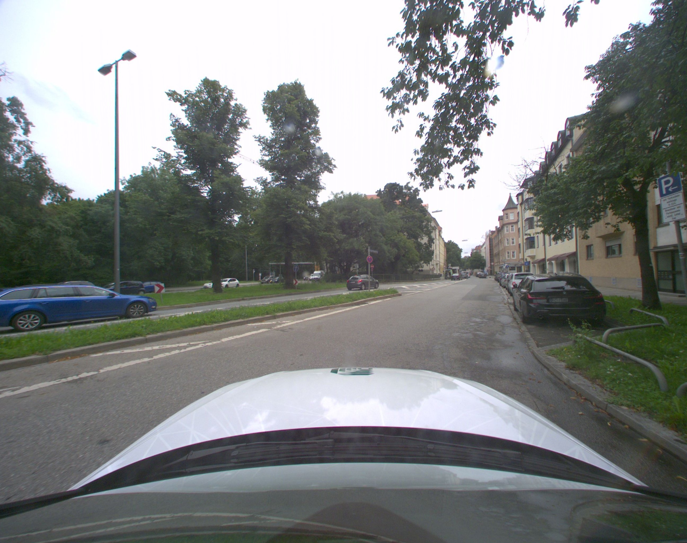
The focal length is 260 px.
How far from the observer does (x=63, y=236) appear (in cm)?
2787

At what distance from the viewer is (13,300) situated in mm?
7878

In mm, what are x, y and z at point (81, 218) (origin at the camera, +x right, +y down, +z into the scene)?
(-37853, -7185, 36481)

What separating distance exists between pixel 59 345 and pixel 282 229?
1973 cm

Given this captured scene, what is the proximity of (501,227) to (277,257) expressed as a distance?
77.9 meters

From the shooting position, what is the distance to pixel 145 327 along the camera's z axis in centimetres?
631

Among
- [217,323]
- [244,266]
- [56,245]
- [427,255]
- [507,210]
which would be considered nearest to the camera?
[217,323]

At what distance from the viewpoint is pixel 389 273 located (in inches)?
1909

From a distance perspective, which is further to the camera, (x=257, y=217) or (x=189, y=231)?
(x=257, y=217)

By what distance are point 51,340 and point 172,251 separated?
4396 centimetres

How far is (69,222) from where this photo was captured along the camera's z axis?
106ft

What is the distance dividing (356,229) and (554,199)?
2978 cm

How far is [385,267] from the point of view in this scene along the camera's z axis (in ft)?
163

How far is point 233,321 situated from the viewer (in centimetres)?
759

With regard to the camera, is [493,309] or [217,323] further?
[493,309]

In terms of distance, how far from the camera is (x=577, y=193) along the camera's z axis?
787 centimetres

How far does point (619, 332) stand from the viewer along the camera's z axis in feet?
15.7

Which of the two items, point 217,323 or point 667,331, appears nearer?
point 667,331

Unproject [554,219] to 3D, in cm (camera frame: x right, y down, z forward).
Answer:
(869, -208, 1084)

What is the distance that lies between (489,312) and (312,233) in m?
18.7

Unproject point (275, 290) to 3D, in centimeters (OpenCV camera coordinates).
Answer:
(-692, 193, 2450)

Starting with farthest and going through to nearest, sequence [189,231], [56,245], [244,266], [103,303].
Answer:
[244,266], [56,245], [189,231], [103,303]

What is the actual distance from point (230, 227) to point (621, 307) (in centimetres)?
2406
